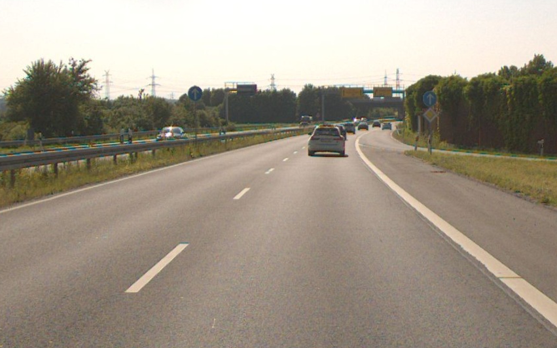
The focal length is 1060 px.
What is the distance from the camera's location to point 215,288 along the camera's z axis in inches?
392

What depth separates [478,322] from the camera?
820 cm

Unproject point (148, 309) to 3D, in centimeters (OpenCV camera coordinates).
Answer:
(-107, 106, 886)

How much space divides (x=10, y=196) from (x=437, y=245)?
10.7m

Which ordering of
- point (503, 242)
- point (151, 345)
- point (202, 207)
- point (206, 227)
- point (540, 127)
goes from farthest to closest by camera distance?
point (540, 127), point (202, 207), point (206, 227), point (503, 242), point (151, 345)

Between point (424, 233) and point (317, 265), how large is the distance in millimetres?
3796

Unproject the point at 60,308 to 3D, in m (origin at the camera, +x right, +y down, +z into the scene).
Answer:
(-1.80, 1.06, 8.93)

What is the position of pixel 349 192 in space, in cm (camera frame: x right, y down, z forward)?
(162, 40, 2413)

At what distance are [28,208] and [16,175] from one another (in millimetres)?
6842

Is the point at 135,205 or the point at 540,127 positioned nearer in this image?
the point at 135,205

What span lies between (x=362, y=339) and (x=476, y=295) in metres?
2.36

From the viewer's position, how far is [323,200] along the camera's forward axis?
21088mm

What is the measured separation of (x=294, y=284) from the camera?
1022cm

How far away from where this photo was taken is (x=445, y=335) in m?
7.74

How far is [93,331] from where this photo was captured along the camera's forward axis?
794cm

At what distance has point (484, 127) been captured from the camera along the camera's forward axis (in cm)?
7440

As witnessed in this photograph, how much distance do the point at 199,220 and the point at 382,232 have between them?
3175mm

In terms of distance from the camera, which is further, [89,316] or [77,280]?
[77,280]

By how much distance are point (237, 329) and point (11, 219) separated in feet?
31.1

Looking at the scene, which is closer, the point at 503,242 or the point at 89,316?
the point at 89,316

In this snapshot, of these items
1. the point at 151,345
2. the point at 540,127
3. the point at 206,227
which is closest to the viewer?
the point at 151,345

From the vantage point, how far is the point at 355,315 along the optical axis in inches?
342

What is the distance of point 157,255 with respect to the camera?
12365mm
